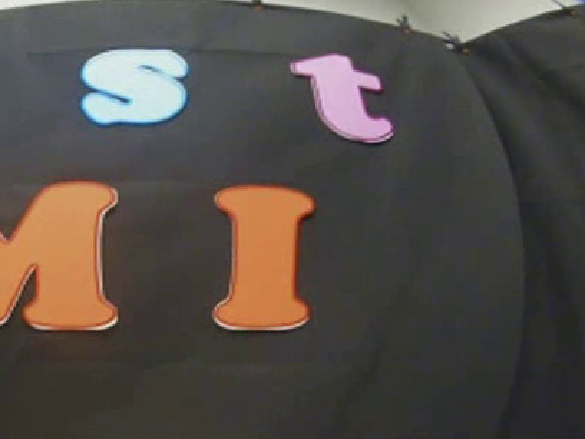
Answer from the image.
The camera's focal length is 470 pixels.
- dist point (x=99, y=91) to point (x=132, y=137) (cm)? Tell me briefly.
- My estimate is 11.2 cm.
- the depth at point (x=331, y=309) (cm)? Tell me briefly.
- It's about 76.4 cm away.
- need distance point (x=81, y=105) to point (x=89, y=375)
Answer in cm. Tell me briefly.
- Roughly 50.7 cm.
- Is point (x=395, y=390) nearer than 56 cm to the camera or not? Reply YES or NO.
- NO
